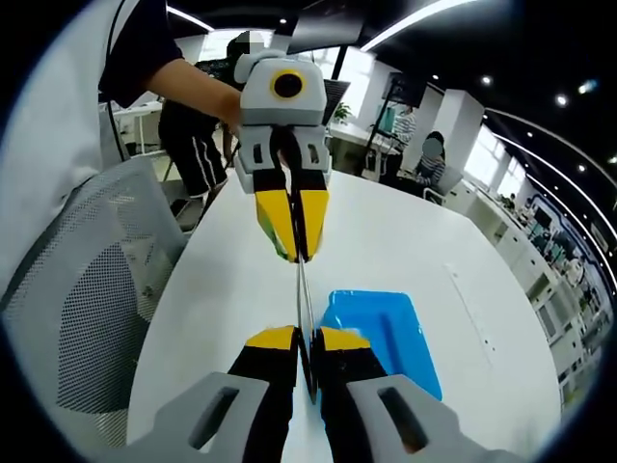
Seen from the camera, point column 197, row 361 lies at a depth of 16.6 centimeters.
Comparing how far point column 147, row 137 and point column 464, row 290 are from the camera, the farther is point column 147, row 137.
From the lens, point column 290, row 266 is about 31.7 centimeters away.
The distance between the lens and point column 328, row 220 is 45.4 centimeters.
Measured from the camera, the farther of point column 346, row 157 and point column 285, row 305 is point column 346, row 157.
